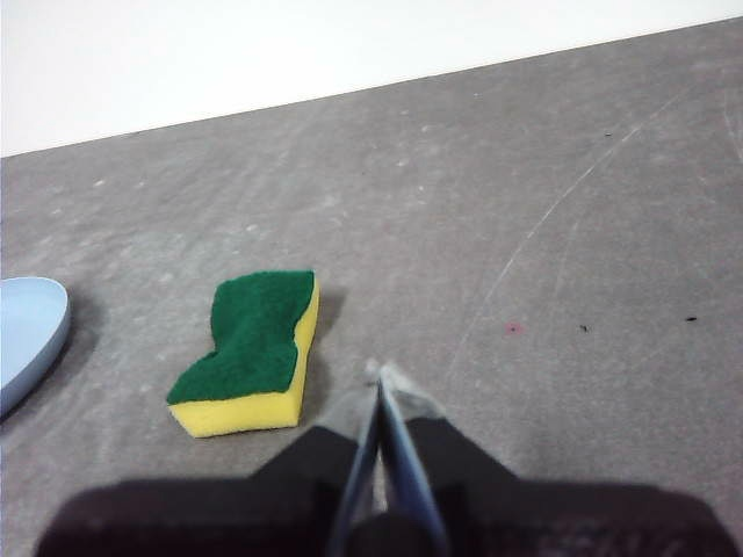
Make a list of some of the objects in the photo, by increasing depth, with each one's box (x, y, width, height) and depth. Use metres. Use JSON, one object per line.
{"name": "green and yellow sponge", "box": [167, 270, 152, 167], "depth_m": 0.300}
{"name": "light blue plate", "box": [0, 277, 70, 138], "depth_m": 0.418}

